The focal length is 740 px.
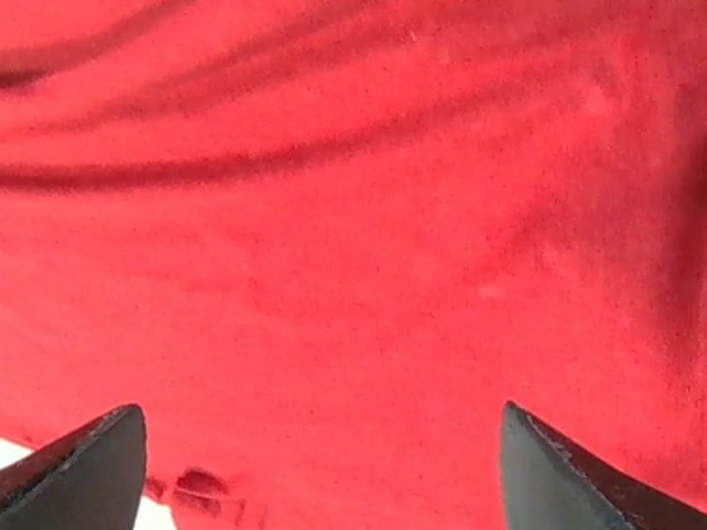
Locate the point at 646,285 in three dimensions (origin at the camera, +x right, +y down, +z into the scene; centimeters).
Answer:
(8.4, 0.6, 21.1)

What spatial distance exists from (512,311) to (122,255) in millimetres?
158

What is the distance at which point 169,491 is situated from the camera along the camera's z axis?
35.7cm

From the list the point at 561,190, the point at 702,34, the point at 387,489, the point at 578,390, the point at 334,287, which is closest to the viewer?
the point at 702,34

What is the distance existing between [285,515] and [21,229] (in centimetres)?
17.2

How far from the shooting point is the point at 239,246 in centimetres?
26.9

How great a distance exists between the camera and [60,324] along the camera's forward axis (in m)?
0.335

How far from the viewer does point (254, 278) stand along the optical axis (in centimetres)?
27.2

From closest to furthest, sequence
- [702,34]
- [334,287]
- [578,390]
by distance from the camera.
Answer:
[702,34]
[578,390]
[334,287]

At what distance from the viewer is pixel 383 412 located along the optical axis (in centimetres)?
27.5

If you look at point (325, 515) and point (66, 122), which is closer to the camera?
point (66, 122)

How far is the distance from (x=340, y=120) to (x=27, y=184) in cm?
14.9

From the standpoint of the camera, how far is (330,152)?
0.236m

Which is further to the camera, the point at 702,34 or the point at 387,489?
the point at 387,489

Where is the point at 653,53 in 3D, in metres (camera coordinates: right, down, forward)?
(0.073, -0.051, 0.185)

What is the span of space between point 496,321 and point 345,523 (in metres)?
0.130

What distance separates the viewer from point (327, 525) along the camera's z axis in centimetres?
31.9

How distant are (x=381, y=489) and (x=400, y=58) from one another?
16.9 cm

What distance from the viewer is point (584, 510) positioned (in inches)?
3.61

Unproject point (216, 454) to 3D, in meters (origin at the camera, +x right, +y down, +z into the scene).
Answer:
(-0.062, 0.086, 0.329)

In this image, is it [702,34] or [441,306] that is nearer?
[702,34]

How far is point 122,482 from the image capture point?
131 mm

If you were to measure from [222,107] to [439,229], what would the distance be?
0.269 ft
